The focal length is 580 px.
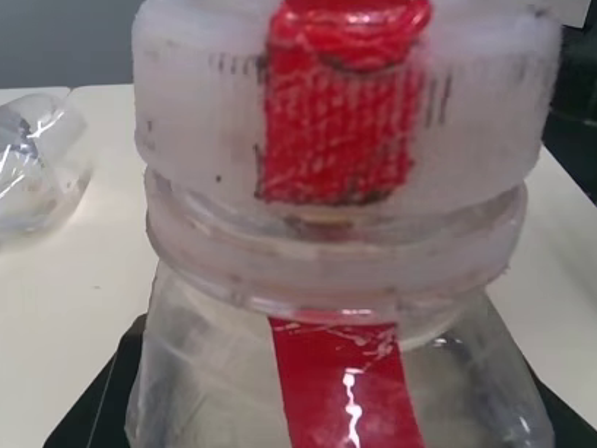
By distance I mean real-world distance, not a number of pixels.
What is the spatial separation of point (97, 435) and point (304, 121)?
0.135ft

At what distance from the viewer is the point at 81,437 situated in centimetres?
6.1

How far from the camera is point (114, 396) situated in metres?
0.065

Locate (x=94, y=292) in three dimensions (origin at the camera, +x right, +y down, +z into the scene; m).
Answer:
(-0.105, 0.035, 0.286)

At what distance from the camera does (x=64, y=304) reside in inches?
10.97

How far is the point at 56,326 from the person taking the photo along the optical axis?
26.6cm

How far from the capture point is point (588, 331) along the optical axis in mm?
262

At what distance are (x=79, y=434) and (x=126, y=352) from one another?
0.011 m

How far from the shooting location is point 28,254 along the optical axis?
313 millimetres

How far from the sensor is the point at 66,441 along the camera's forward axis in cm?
6.1

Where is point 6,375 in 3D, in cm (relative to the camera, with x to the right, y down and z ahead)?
(-12.8, 6.7, 23.9)

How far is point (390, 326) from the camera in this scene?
0.060 m

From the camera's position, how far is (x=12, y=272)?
301 mm

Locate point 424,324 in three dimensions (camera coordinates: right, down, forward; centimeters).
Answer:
(1.3, 1.1, 6.1)
